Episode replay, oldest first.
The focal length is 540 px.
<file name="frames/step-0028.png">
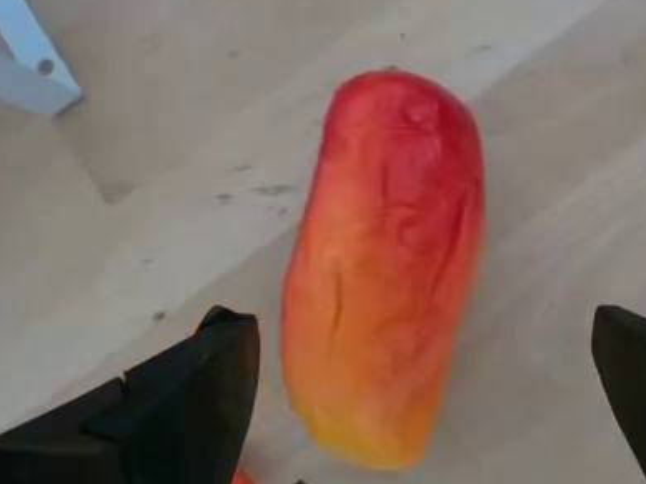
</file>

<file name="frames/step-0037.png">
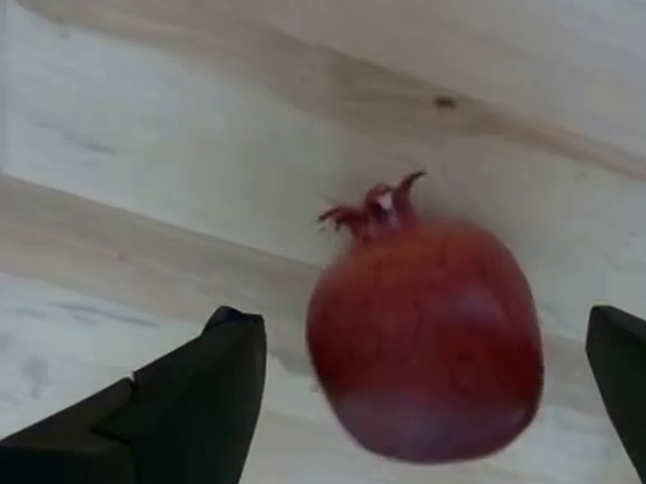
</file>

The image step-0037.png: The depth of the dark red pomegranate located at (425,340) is 0.09 meters.
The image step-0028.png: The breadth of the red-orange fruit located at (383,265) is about 0.05 meters.
